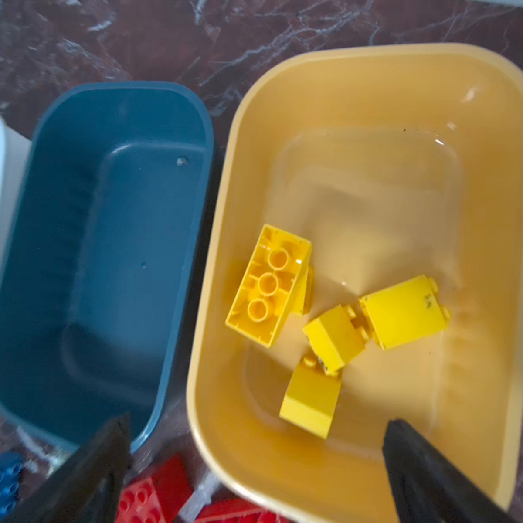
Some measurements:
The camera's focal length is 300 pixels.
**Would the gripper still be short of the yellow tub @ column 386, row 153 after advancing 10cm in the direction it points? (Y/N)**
Y

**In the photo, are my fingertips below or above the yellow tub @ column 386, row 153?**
below

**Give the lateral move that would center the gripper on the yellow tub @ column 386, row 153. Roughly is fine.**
right: 4in

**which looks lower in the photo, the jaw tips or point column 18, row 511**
point column 18, row 511

